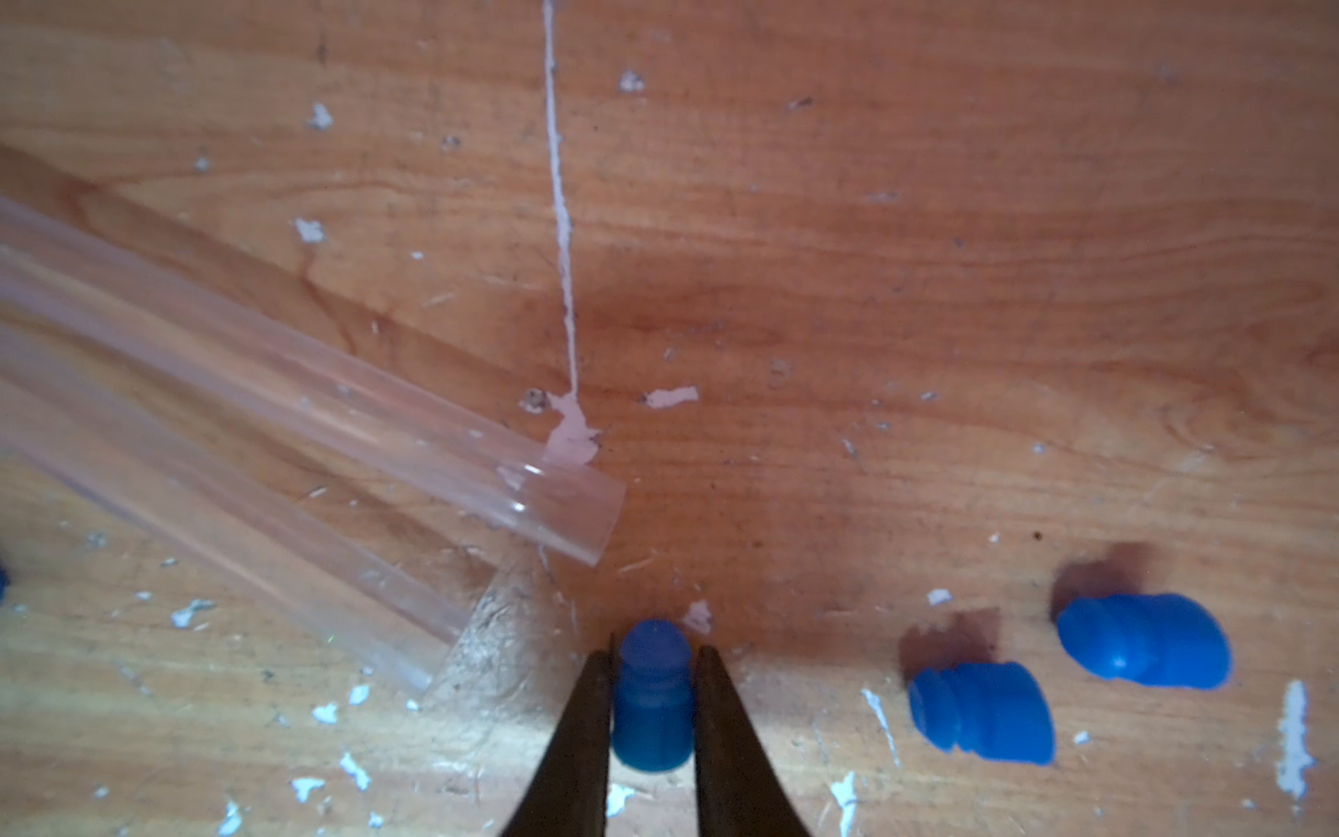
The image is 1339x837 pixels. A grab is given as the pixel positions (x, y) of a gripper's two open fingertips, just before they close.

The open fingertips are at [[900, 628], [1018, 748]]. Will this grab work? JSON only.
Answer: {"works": true}

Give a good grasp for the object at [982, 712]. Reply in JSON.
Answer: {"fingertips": [[955, 771], [959, 603]]}

